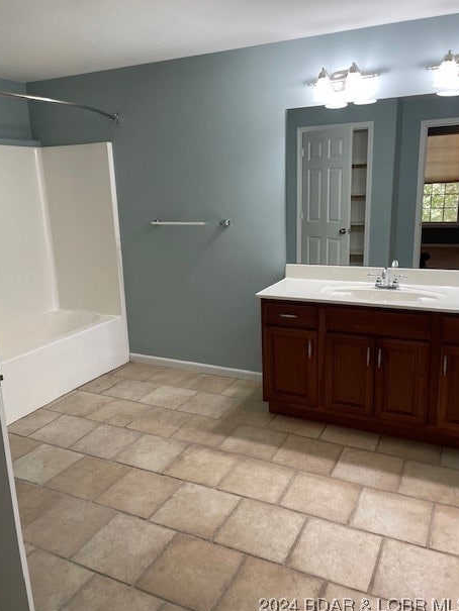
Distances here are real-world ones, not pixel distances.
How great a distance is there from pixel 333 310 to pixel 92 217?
219cm

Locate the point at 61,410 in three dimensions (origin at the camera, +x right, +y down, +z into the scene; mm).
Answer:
(-1123, 701, 3274)

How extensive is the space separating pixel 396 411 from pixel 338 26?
2.18m

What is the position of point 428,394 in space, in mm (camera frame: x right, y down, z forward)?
(1039, 464, 2563)

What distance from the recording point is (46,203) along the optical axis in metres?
4.07

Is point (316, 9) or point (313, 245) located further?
point (313, 245)

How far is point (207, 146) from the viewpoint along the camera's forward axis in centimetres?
340

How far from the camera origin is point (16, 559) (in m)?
1.39

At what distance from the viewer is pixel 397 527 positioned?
2081mm

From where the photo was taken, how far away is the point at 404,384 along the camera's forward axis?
2611mm

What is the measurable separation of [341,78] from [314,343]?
5.08 feet

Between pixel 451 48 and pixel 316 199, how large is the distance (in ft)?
3.53

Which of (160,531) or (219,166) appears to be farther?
(219,166)

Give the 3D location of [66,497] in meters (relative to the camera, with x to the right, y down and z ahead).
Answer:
(-0.78, 0.92, 2.36)

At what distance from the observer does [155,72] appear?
3.45 meters

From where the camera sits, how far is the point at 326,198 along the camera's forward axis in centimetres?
308

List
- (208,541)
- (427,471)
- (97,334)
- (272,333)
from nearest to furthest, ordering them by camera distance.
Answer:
(208,541) < (427,471) < (272,333) < (97,334)

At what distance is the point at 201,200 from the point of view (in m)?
3.51

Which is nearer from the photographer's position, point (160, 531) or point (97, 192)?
point (160, 531)

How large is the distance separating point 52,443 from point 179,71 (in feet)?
8.45

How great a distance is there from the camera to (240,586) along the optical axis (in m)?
1.80

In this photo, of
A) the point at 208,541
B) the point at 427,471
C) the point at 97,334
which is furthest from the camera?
the point at 97,334

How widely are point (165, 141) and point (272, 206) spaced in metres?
0.96
